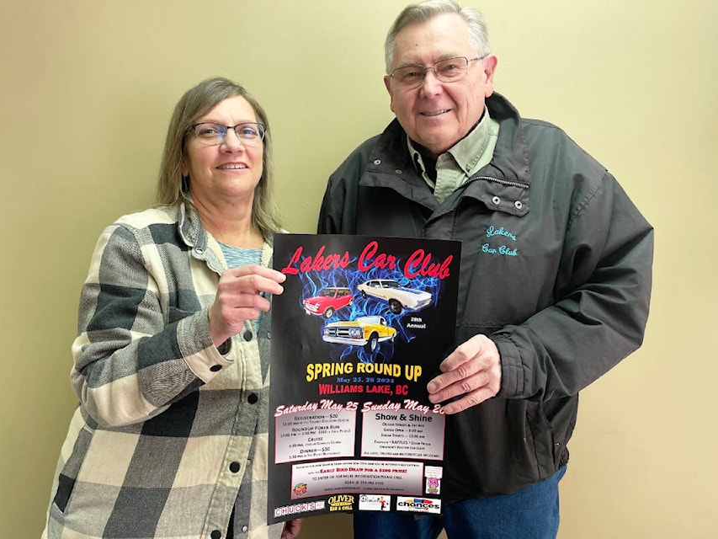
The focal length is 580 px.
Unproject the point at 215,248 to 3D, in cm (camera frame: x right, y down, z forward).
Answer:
(-35, -5, 140)

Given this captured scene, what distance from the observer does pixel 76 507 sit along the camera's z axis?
50.3 inches

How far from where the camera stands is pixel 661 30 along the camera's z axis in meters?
1.77

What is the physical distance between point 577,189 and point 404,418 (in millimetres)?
676

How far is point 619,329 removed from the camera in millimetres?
1330

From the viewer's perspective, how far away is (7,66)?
1649mm

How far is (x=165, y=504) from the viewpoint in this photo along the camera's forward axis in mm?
1270

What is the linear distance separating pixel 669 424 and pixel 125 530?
1.60 meters

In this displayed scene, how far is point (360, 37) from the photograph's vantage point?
1.78 meters

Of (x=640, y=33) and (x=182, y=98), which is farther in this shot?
(x=640, y=33)

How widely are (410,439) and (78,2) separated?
153 cm

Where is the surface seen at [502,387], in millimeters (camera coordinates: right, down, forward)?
(299, 247, 1210)

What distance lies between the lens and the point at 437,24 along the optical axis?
1.40 m

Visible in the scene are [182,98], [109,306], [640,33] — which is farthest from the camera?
[640,33]

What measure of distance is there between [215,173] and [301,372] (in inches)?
22.1

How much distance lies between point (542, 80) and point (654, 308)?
79 cm

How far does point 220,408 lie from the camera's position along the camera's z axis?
1.31 m

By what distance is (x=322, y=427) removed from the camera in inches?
48.3

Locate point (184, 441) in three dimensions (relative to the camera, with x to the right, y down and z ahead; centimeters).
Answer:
(-39, 39, 129)

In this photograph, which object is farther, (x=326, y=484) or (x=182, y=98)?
(x=182, y=98)

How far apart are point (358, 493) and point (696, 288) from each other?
1.26m

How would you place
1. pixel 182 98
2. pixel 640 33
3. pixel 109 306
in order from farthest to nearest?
pixel 640 33 > pixel 182 98 > pixel 109 306

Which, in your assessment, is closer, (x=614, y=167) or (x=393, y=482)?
(x=393, y=482)
